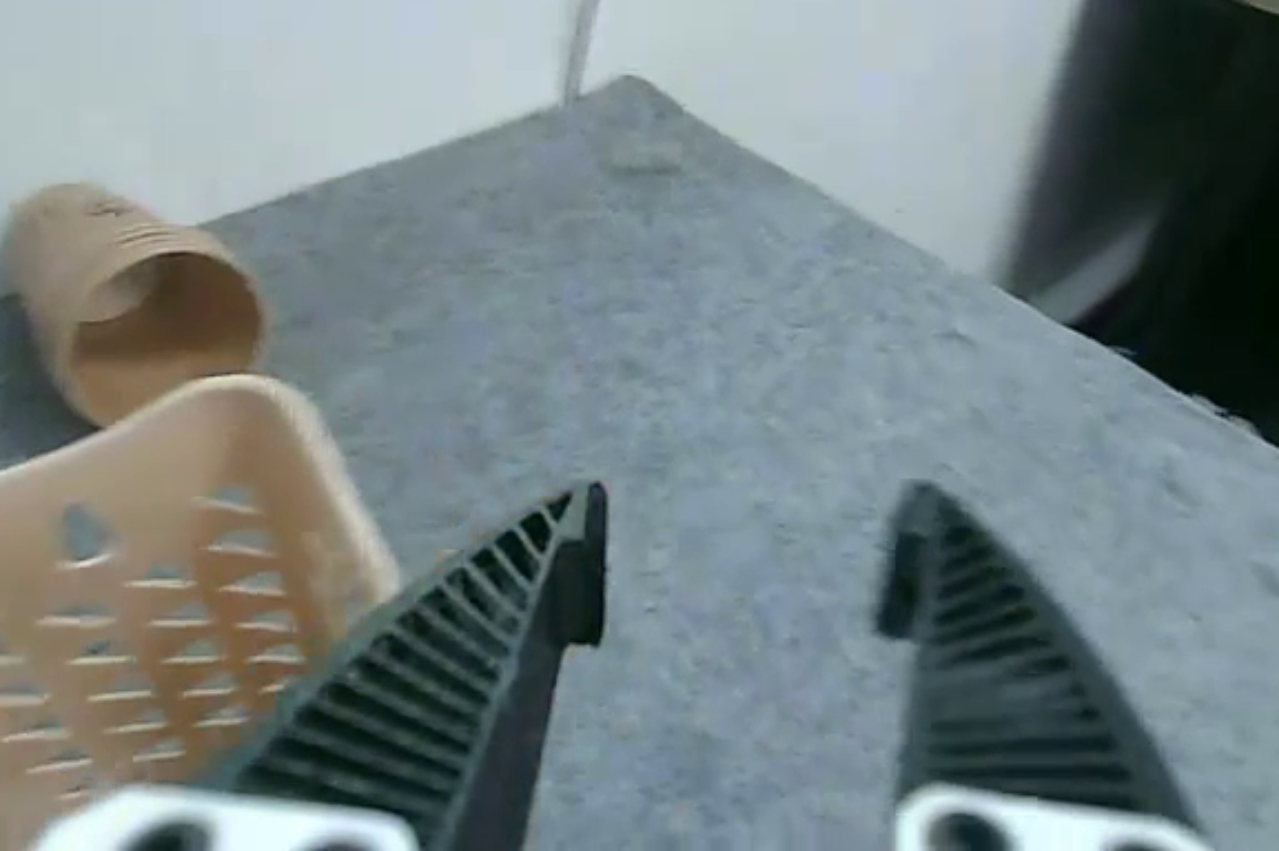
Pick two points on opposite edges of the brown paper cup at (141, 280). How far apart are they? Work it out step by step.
Real size ~ 8.2 cm
Edges: (31, 324), (225, 248)
Size in pixels = sqrt((225 - 31)**2 + (324 - 248)**2) = 208 px
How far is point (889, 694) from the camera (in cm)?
32.2
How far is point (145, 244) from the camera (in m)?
0.377
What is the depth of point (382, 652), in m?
0.094
